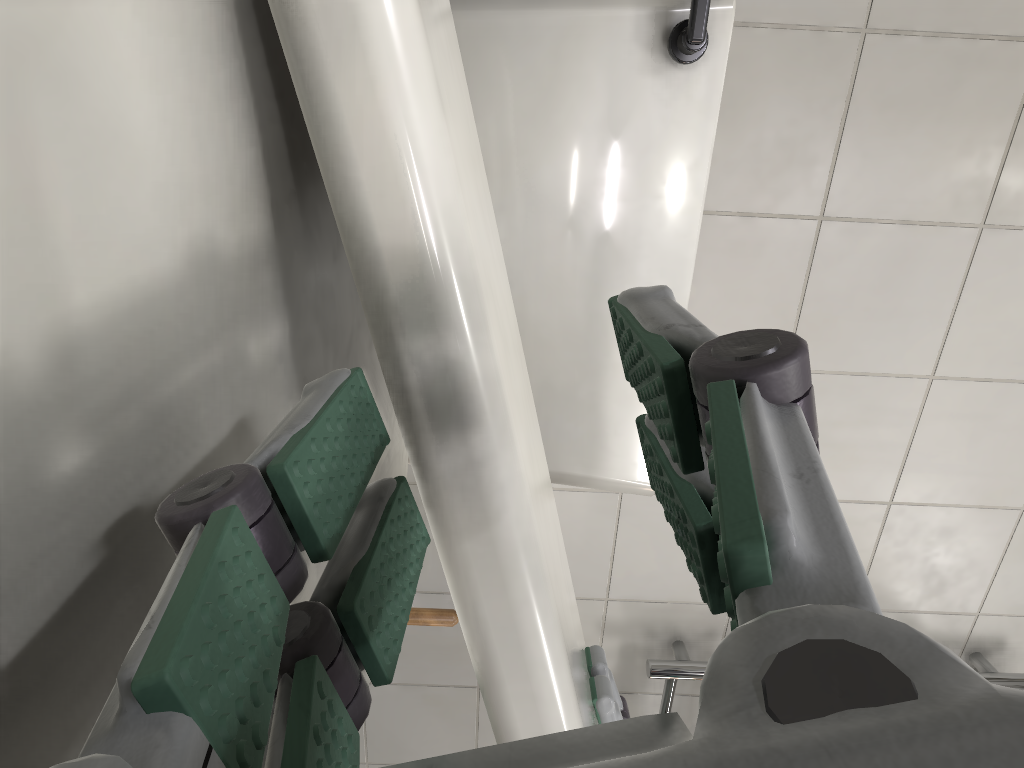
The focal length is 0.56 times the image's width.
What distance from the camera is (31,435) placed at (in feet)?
0.278

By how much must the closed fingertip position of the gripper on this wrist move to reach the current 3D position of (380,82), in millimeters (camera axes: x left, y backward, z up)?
(31, -12, 88)

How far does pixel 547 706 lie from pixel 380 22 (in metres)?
0.220

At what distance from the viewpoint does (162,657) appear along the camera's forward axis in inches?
2.28

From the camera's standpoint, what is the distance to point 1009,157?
689mm

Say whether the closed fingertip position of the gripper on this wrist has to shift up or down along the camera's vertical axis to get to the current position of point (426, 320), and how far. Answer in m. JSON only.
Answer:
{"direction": "up", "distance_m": 0.034}

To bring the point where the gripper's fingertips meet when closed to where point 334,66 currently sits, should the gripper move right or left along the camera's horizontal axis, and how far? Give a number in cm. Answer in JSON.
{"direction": "left", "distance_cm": 4.1}

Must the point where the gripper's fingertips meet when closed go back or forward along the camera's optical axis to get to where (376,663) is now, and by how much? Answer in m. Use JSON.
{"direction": "back", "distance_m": 0.017}

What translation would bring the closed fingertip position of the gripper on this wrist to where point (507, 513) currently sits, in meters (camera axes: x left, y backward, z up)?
(0.001, -0.058, -0.024)

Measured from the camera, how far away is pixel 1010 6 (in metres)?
0.633

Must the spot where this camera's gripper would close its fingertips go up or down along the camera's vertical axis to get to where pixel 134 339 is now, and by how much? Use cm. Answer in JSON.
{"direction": "up", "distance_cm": 2.5}

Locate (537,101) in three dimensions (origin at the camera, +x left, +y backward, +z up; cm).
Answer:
(-2.2, -50.0, 23.8)

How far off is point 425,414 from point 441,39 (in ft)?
0.406

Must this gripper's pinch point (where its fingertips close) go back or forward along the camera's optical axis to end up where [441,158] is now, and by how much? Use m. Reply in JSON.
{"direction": "forward", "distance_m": 0.024}

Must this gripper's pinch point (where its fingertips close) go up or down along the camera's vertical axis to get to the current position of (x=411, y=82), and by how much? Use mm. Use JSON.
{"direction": "up", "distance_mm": 89}

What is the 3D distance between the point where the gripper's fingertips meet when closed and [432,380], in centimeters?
4.9

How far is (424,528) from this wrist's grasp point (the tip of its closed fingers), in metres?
0.038

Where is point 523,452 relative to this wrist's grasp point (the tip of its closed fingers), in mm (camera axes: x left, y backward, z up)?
(-4, -73, -7)

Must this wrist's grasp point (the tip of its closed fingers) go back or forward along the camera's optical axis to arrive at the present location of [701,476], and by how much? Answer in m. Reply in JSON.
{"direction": "back", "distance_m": 0.018}

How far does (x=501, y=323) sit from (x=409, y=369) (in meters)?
0.058
